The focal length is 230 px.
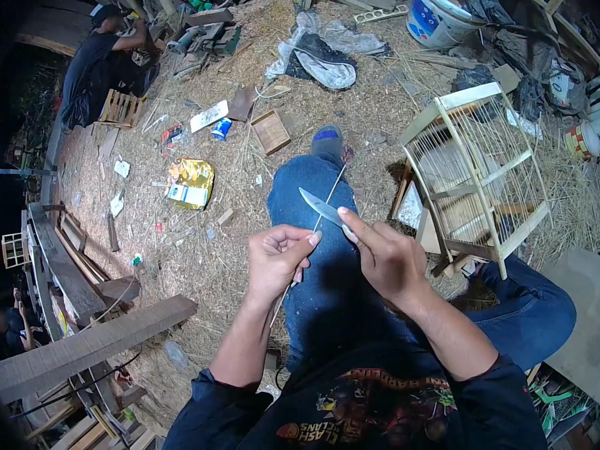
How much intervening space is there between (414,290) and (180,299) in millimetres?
962

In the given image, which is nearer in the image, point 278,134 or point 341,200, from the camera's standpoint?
point 341,200

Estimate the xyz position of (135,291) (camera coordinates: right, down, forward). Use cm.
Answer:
(-96.2, 37.6, 105.6)

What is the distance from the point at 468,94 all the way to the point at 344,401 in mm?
538

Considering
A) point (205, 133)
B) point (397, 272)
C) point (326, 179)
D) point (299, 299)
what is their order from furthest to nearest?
point (205, 133), point (299, 299), point (326, 179), point (397, 272)

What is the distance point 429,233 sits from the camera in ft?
1.79

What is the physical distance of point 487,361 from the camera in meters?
0.22

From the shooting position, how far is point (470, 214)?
1.704 ft

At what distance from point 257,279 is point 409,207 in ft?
1.49

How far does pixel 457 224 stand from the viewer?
520mm

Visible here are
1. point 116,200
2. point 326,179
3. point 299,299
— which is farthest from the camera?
point 116,200

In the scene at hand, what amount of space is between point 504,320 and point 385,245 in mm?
354

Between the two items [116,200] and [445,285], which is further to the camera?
[116,200]

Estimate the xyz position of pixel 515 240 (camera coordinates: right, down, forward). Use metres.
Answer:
(0.396, 0.025, 0.286)

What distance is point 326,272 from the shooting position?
1.120ft

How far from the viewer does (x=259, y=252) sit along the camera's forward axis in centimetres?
29.7

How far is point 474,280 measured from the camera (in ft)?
2.31

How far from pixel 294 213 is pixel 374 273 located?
13.8 centimetres

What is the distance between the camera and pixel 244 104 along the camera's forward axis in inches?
33.91

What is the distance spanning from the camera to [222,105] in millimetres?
904

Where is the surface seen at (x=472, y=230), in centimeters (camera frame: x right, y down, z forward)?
(48.9, 1.3, 52.6)

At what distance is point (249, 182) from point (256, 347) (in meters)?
0.69

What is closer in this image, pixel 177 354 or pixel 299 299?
pixel 299 299
